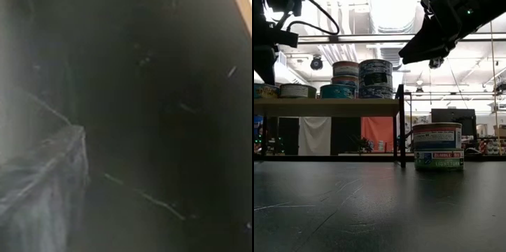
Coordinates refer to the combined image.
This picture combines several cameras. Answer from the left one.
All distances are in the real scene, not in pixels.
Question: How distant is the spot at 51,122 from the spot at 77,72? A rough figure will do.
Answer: Estimated: 5 cm.

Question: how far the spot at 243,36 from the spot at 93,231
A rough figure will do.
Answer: approx 23 cm

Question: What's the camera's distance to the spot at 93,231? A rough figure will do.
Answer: It's roughly 32 cm from the lens.

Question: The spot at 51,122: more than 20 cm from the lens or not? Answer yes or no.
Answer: Yes

